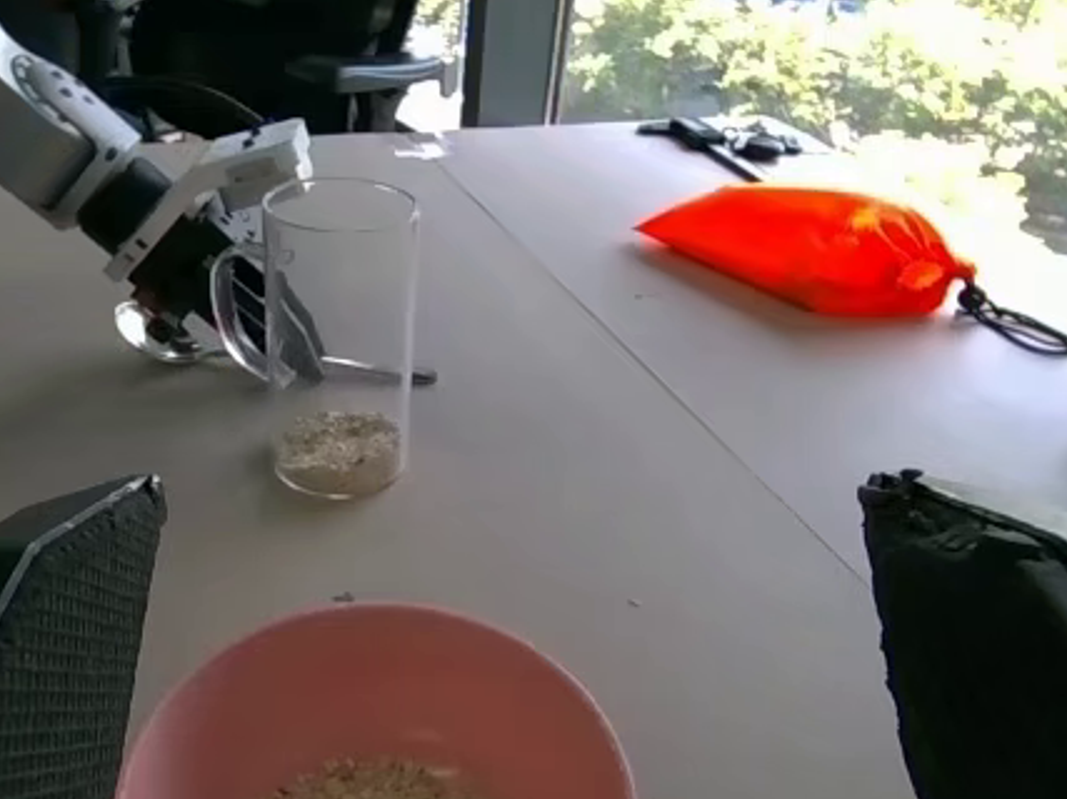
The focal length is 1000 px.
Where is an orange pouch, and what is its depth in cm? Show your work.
Position in the image: (830, 250)
Opposite edges: (640, 228), (972, 270)
Apparent size = sqrt((972 - 640)^2 + (270 - 228)^2) = 335 px
True size ≈ 21.2 cm
Depth = focal length * true size / apparent size = 1000 * 21.2 / 335 = 63.3 cm
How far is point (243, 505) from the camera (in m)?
0.448
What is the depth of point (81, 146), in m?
0.453
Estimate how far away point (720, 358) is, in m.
0.579
